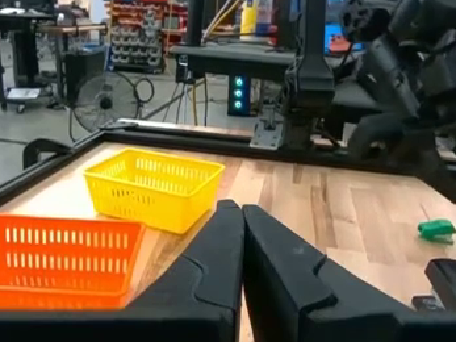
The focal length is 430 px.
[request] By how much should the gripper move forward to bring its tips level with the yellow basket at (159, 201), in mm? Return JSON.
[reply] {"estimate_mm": 367}
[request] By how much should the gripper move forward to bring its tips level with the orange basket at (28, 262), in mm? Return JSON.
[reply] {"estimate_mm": 256}
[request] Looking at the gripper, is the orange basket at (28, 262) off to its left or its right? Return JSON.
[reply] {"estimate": "left"}
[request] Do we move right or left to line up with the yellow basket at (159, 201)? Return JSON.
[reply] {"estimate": "left"}
